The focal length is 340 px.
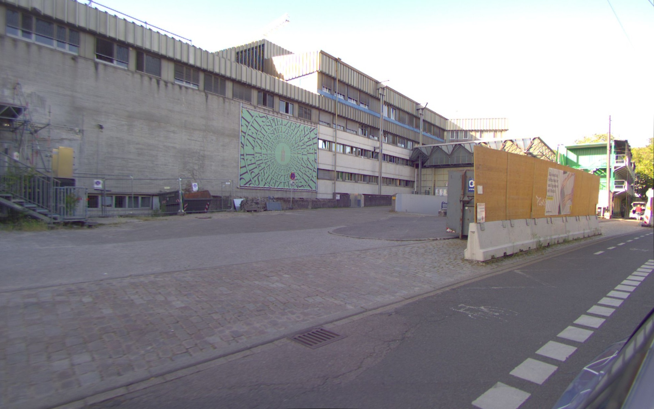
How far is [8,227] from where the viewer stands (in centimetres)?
1050

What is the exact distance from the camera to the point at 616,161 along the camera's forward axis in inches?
1534

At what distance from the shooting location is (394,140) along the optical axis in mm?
47815

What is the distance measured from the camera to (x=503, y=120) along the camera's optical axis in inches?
2336

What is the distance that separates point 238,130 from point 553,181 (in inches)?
857

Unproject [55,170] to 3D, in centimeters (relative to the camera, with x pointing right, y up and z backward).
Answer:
(-1105, 120, -1397)

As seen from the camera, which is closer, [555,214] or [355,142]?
[555,214]

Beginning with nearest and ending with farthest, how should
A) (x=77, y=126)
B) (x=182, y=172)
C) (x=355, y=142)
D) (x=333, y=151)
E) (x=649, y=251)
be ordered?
(x=649, y=251) < (x=77, y=126) < (x=182, y=172) < (x=333, y=151) < (x=355, y=142)

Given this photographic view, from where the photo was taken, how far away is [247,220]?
1688cm

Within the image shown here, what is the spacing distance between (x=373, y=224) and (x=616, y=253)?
9.63 m

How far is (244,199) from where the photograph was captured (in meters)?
23.4

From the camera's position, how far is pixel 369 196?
37416 mm

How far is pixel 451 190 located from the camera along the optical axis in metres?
13.6

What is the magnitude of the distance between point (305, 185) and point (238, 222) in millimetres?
17668

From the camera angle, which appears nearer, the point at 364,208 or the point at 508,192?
the point at 508,192

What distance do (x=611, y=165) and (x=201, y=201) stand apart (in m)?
42.3

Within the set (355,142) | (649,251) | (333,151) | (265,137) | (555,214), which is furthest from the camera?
(355,142)

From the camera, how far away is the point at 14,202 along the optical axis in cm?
1217

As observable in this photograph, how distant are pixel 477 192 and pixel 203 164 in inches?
813

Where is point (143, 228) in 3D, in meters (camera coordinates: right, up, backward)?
(-6.51, -0.99, -12.28)

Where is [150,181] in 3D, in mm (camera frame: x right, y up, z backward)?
(-11287, 1198, -22136)

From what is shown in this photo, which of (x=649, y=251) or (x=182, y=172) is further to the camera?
(x=182, y=172)

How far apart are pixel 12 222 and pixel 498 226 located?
586 inches
